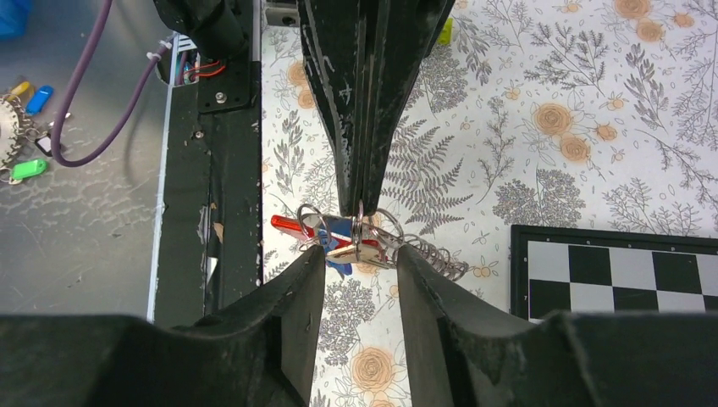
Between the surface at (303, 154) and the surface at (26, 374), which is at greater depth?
The surface at (303, 154).
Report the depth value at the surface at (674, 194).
Around 0.359m.
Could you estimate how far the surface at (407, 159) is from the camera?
Around 0.410m.
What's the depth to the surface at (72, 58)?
Around 0.529m.
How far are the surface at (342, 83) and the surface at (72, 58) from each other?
Around 0.608m.
